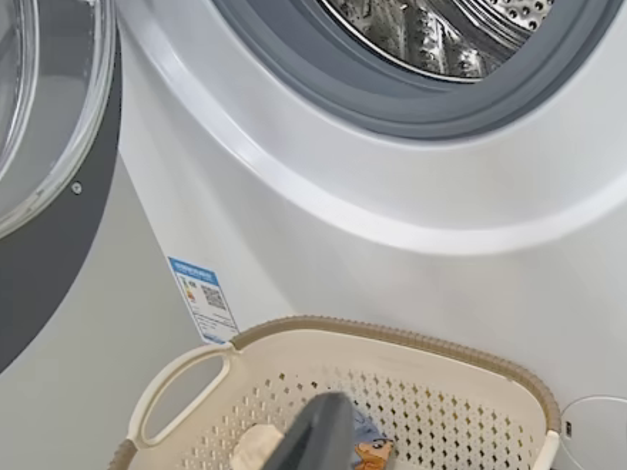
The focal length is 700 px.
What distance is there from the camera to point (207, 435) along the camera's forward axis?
545 millimetres

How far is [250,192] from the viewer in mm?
570

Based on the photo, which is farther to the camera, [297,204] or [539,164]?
[297,204]

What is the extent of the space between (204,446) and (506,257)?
26.9cm

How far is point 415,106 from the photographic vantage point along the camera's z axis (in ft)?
1.466

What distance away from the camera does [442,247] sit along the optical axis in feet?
1.567

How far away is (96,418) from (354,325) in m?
0.310

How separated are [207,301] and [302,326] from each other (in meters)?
0.163

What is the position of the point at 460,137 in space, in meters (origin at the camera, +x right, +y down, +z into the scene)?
(0.091, -0.061, 0.442)

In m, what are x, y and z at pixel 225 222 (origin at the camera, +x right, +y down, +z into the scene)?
(-0.070, -0.009, 0.616)

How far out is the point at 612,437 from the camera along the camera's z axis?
464mm

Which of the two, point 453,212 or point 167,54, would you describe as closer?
point 453,212

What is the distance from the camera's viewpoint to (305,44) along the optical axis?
0.501 metres

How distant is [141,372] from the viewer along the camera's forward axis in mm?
770

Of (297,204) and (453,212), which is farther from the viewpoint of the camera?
(297,204)

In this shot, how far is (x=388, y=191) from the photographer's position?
501mm

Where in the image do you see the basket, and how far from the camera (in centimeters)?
(394,343), 54.2 centimeters

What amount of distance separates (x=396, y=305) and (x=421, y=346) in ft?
0.119

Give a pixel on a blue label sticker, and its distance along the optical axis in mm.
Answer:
(205, 294), 705 mm
